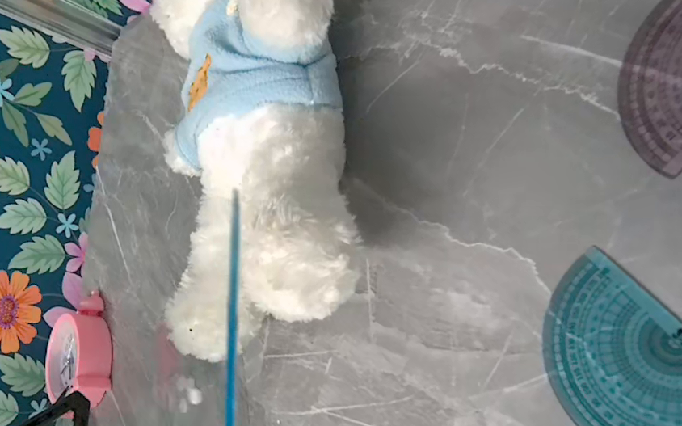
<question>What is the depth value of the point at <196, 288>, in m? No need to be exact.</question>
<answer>Estimated at 0.35 meters.</answer>
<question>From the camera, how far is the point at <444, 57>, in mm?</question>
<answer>I'd say 365 millimeters.</answer>
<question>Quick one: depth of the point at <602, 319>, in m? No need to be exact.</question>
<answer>Close to 0.27 meters.</answer>
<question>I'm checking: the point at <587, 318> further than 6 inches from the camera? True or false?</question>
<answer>True.</answer>
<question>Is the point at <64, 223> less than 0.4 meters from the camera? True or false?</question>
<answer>False.</answer>
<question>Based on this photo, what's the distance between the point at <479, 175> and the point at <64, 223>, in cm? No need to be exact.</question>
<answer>Looks like 62 centimeters.</answer>
